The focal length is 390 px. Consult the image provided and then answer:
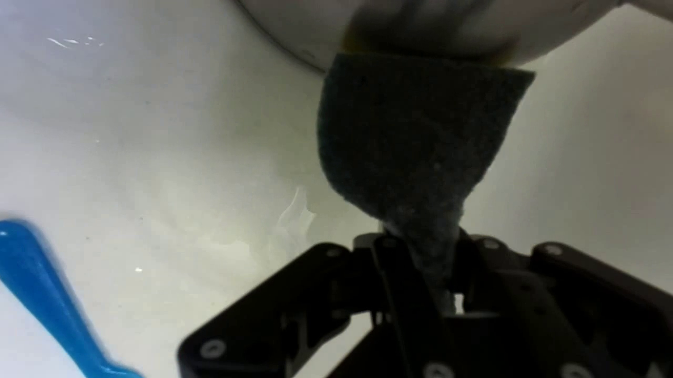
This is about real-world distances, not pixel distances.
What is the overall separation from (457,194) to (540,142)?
154mm

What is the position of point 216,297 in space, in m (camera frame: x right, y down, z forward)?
(-0.070, 0.061, 0.219)

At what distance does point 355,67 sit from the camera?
0.432 ft

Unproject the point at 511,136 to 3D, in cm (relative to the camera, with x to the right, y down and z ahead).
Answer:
(10.9, -3.5, 24.5)

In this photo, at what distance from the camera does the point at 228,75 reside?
19.0 cm

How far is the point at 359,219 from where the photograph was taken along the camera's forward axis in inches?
9.19

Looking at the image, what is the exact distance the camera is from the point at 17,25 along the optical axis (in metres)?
0.160

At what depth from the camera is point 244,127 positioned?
7.83 inches

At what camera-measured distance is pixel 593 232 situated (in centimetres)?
27.4

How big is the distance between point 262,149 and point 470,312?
14.0cm

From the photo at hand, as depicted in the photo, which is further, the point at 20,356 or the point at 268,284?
the point at 20,356

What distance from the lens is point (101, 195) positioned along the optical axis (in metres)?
0.187

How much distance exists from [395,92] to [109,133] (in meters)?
0.137

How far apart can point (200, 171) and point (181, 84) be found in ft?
0.144

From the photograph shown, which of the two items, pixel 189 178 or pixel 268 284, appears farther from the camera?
pixel 189 178

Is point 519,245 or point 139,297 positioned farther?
point 519,245

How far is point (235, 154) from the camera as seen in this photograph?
20.1cm
